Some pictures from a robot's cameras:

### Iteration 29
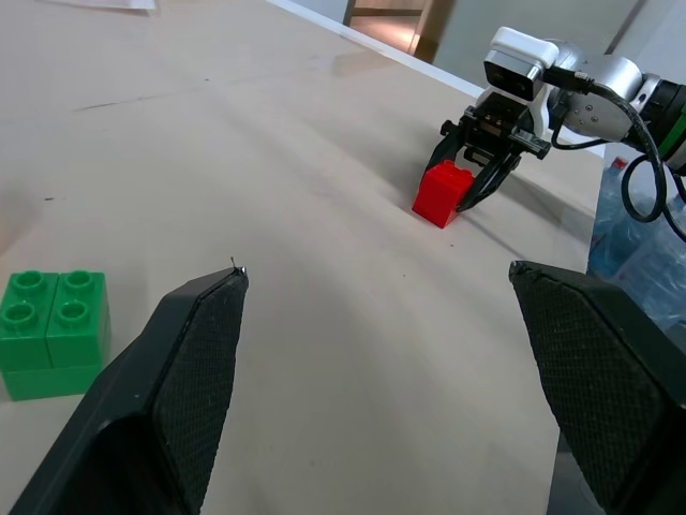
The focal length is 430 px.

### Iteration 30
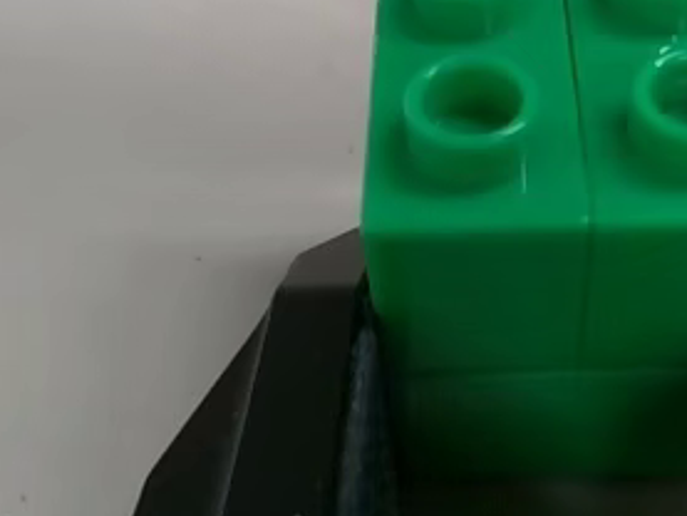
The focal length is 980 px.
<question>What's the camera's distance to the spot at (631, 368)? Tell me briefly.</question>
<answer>Depth: 0.080m.</answer>
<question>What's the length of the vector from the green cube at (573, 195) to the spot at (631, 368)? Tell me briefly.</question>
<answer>~0.019m</answer>
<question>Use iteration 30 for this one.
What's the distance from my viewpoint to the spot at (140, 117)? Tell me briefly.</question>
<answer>Estimated at 0.119m.</answer>
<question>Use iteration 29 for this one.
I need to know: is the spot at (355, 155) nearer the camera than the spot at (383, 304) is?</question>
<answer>no</answer>
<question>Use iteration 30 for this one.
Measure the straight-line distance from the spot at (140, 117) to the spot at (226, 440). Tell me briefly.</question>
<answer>The distance is about 0.054m.</answer>
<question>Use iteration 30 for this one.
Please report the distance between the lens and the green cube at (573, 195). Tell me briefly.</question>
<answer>Its depth is about 0.070m.</answer>
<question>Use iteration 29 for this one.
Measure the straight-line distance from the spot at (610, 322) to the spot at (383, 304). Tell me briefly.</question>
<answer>Approximately 0.193m.</answer>
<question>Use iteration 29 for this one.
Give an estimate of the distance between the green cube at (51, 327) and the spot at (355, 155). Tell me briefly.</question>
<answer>The distance is about 0.304m.</answer>
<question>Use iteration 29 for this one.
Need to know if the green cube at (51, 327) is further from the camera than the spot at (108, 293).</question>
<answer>no</answer>
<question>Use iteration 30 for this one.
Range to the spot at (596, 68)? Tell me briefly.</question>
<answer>It's 0.077m away.</answer>
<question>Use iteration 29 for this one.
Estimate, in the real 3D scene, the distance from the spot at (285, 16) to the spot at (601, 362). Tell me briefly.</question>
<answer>They're about 0.865m apart.</answer>
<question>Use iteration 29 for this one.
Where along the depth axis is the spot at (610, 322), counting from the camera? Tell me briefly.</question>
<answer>Roughly 0.068m.</answer>
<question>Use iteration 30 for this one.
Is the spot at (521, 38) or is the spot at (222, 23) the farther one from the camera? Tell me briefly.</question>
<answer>I think the spot at (222, 23).</answer>
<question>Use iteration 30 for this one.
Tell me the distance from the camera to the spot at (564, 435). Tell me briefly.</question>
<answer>0.086m from the camera.</answer>
